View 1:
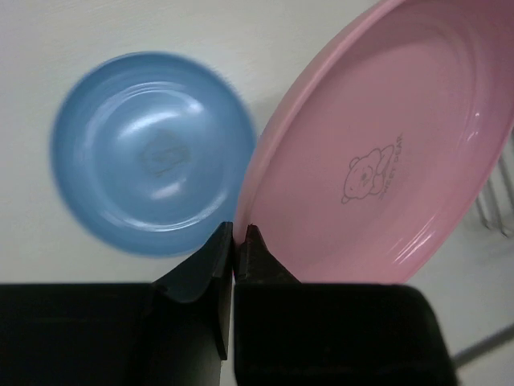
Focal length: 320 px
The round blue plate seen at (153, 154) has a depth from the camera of 32.4 cm.
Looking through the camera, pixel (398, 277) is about 23.0 cm away.
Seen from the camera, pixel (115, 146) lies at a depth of 31.7 cm.
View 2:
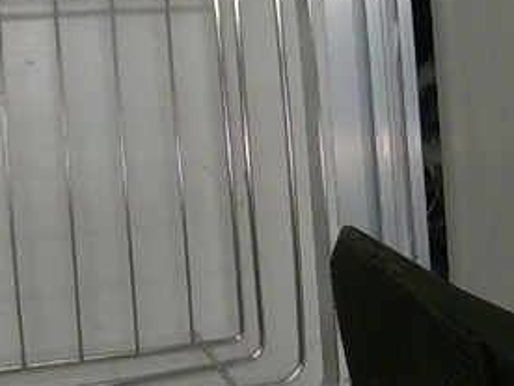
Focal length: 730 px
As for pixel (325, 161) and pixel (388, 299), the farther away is pixel (325, 161).
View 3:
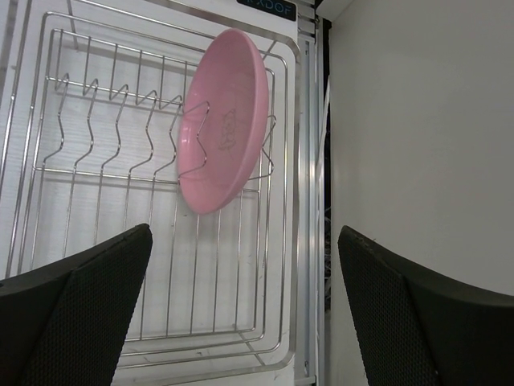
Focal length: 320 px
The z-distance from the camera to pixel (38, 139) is 36.8 cm.
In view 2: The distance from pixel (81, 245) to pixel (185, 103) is 9.9 cm.
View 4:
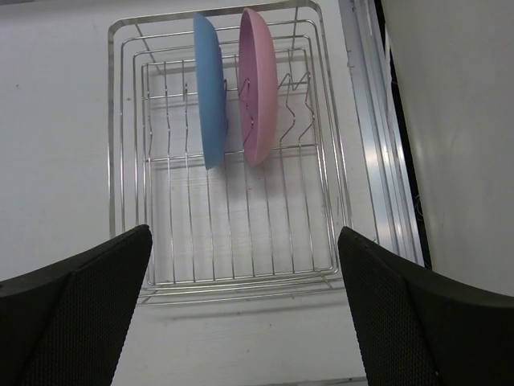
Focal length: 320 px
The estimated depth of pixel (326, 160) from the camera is 51.6 cm.
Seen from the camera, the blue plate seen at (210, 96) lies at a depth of 34.2 cm.
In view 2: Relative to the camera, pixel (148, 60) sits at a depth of 40.3 cm.
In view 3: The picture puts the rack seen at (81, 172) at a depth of 38.5 cm.
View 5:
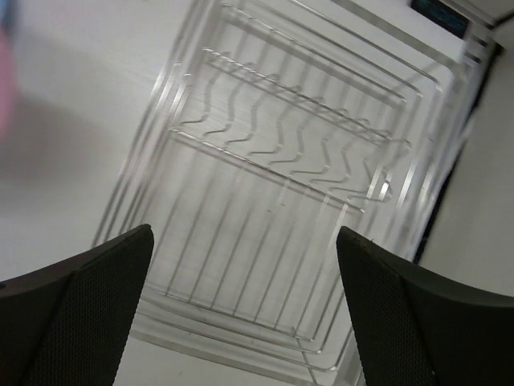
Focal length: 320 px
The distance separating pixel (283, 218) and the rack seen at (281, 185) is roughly 4.6 cm.
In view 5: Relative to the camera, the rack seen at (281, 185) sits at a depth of 43.4 cm.
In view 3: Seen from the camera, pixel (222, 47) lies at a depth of 34.8 cm.
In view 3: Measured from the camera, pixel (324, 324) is 53.6 cm away.
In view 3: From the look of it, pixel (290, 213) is 50.3 cm from the camera.
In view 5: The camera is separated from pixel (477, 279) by 42.9 cm.
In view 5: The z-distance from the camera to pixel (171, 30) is 40.0 cm.
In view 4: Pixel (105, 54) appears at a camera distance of 56.0 cm.
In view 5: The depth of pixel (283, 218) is 43.7 cm.
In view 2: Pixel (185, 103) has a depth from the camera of 41.1 cm.
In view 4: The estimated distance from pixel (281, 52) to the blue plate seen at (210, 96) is 26.4 cm.
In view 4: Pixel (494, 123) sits 35.5 cm from the camera.
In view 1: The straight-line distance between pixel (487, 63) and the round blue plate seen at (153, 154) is 27.7 cm.
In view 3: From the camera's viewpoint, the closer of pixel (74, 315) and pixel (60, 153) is pixel (74, 315).
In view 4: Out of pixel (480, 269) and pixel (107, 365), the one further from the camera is pixel (480, 269).
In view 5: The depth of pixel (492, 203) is 45.1 cm.
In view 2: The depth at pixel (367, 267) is 13.3 cm.
